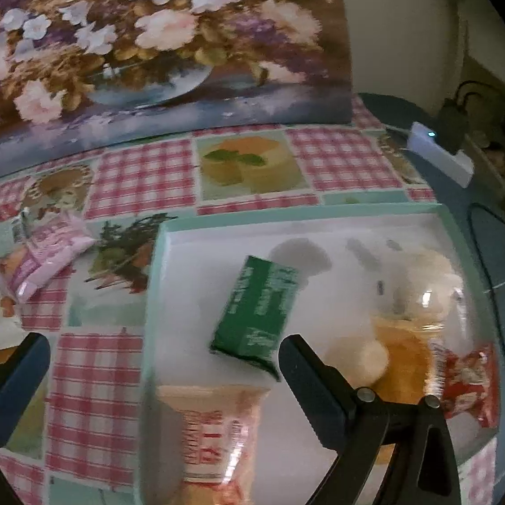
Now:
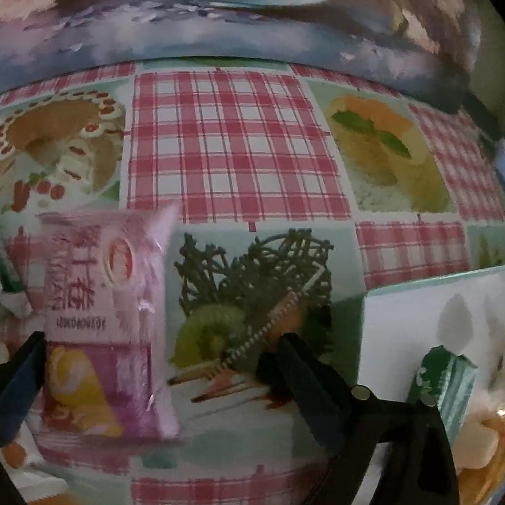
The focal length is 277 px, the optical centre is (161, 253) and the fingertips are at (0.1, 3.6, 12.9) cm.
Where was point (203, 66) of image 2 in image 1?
[138, 144]
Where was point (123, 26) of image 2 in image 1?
[95, 127]
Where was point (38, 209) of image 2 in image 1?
[48, 218]
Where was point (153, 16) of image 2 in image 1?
[109, 120]
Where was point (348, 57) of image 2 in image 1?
[228, 114]
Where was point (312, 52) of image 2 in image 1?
[201, 120]
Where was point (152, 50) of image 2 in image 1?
[112, 139]
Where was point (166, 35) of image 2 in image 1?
[117, 129]
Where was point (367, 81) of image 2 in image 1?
[250, 125]
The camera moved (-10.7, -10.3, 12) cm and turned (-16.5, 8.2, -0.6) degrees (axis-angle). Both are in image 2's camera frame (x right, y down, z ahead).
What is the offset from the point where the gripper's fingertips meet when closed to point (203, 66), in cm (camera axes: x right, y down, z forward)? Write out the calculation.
Match in image 1: (138, 144)
Lens distortion: too large to triangulate
Depth by eye ≈ 16.8 cm
Right of the camera ≈ 3.1 cm
Down from the camera ≈ -13.8 cm
From the fingertips = (right, down, depth) − fingertips = (3.1, -13.8, 16.8) − (0.1, 3.6, 12.9) = (3.0, -17.4, 3.9) cm
If I closed now, would that point be between the fingertips? no
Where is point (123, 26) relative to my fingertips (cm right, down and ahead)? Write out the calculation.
Match in image 1: (95, 127)
Lens distortion: too large to triangulate
Depth by eye ≈ 14.9 cm
Right of the camera ≈ -2.8 cm
Down from the camera ≈ -16.5 cm
From the fingertips = (right, down, depth) − fingertips = (-2.8, -16.5, 14.9) − (0.1, 3.6, 12.9) = (-2.9, -20.1, 2.0) cm
If I closed now, would that point be between the fingertips? no
